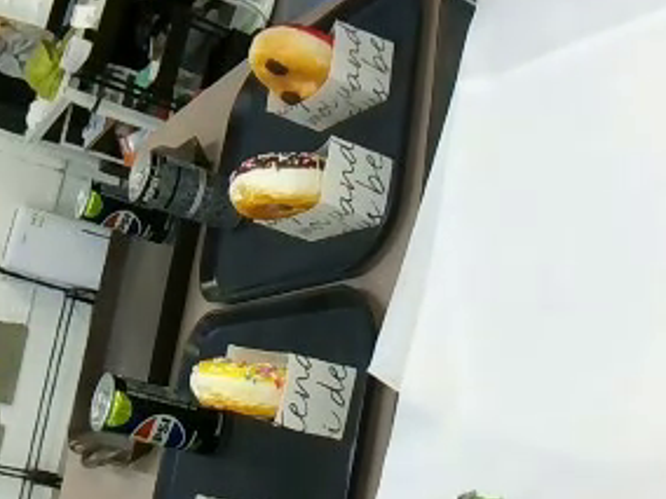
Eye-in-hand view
Camera distance of the white paper sheet at column 622, row 244?
Options: 4 in | 8 in | 16 in
Answer:
16 in
Find the distance between the spot at column 249, row 312 and the camera.
Options: 14 in | 30 in
Answer:
30 in
Compute the depth of the spot at column 165, row 455 in camera coordinates.
Options: 33 in | 51 in | 122 in | 79 in
Answer:
33 in
How far off is the spot at column 573, row 436 from the spot at column 282, row 443?
Options: 24 in | 49 in | 12 in
Answer:
12 in
depth of the spot at column 12, row 158
Options: 138 in | 44 in | 78 in
Answer:
138 in
Depth comparison between the spot at column 282, row 443 and the spot at column 617, row 59: which is farther?
Options: the spot at column 282, row 443 | the spot at column 617, row 59
Answer:
the spot at column 282, row 443
